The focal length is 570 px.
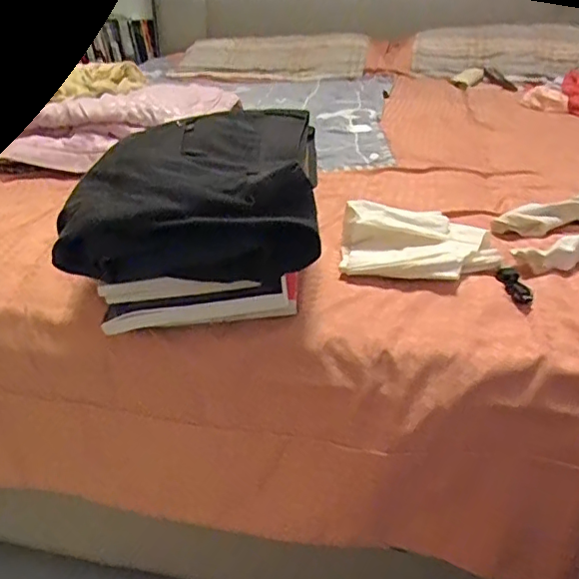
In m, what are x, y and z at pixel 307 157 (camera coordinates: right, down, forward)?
(0.018, -0.132, 0.566)

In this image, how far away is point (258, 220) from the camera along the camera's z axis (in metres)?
0.468

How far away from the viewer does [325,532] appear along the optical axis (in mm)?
580

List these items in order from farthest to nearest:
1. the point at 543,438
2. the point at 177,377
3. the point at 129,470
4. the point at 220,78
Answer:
the point at 220,78 → the point at 129,470 → the point at 177,377 → the point at 543,438

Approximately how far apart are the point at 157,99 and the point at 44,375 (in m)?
0.590

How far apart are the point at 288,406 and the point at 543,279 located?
0.281 m

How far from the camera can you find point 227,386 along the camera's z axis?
54.3cm

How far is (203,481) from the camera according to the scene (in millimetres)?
591

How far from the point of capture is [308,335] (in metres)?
0.526

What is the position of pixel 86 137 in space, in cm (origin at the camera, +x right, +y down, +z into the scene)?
(-35.0, -26.2, 97.4)

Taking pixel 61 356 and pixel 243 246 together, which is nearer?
pixel 243 246

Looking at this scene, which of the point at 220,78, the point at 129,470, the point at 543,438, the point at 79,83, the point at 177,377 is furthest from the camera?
the point at 220,78

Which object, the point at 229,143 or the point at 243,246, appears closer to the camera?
the point at 243,246

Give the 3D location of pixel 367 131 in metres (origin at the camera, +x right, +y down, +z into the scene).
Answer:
(0.171, -0.346, 1.238)

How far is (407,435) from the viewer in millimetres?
506

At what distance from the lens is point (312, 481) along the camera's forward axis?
0.555 meters

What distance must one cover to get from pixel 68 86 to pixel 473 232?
0.840 metres

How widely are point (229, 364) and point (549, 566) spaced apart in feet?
1.154

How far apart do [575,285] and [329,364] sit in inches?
10.13

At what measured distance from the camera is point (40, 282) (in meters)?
0.612

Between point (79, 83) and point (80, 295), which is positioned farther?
point (79, 83)

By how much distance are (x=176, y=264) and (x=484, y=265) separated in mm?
307

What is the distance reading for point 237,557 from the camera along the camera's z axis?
2.353 ft
